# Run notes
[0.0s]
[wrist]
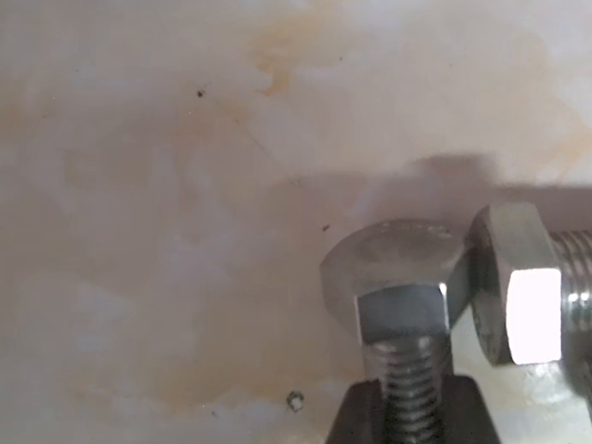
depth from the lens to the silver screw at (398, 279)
9.2 centimetres
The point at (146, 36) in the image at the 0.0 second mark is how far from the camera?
11.1 centimetres
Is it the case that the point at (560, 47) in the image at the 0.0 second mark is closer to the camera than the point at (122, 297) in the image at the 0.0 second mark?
yes
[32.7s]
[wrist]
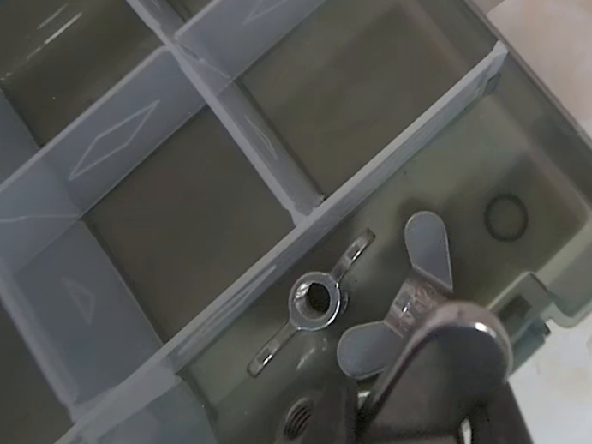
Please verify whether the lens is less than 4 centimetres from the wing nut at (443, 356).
no
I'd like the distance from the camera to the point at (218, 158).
22.3 centimetres
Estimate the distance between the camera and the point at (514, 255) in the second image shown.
19.9 centimetres
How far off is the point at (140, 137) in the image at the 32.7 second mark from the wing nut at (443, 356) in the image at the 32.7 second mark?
15.2 centimetres
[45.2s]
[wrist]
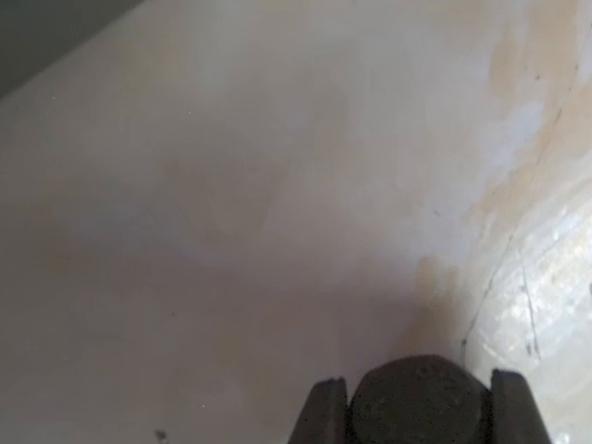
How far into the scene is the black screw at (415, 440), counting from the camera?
9.3 centimetres
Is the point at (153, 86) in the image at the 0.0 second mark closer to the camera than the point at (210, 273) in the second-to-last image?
yes
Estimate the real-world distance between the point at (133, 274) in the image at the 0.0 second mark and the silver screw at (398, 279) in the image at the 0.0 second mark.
5.6 centimetres
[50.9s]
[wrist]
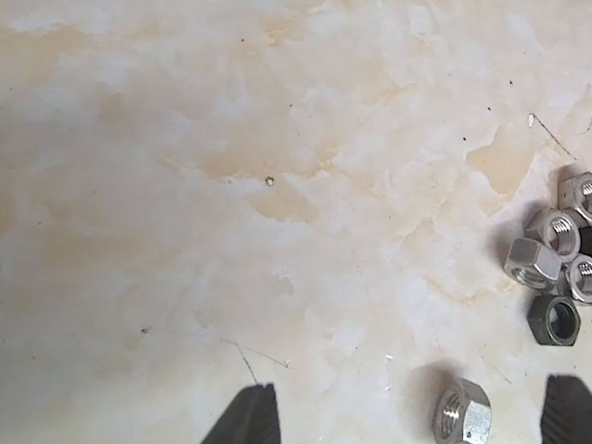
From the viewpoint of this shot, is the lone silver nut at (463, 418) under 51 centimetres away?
yes
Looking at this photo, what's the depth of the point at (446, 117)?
27.1 centimetres
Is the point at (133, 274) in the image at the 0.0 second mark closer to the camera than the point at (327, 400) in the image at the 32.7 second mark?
no
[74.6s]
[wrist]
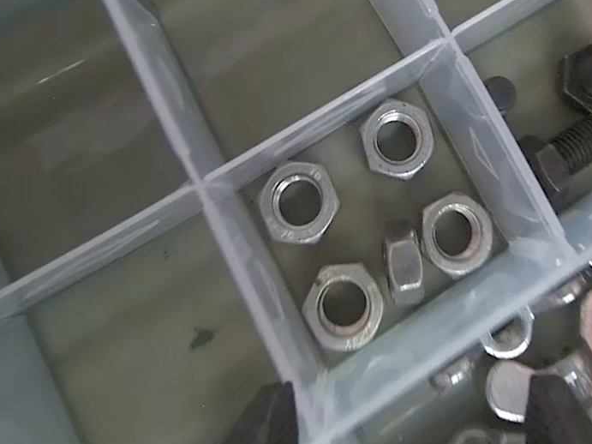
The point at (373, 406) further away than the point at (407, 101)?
no
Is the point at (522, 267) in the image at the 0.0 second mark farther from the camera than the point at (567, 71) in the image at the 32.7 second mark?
no
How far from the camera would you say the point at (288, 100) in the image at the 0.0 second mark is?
10.9 centimetres
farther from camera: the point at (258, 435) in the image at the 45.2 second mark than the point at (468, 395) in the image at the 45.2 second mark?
yes
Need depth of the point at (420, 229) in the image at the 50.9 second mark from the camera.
25.9 centimetres
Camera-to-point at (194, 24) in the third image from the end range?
9.9 centimetres
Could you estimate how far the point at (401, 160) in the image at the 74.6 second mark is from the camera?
19.6 centimetres
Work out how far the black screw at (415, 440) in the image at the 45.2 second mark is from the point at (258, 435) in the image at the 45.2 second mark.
3.6 centimetres
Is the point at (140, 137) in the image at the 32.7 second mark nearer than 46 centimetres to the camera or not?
yes
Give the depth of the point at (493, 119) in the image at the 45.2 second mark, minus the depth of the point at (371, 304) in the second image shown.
-11.3 centimetres
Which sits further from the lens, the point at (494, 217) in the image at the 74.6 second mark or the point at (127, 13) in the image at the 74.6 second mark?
the point at (494, 217) in the image at the 74.6 second mark
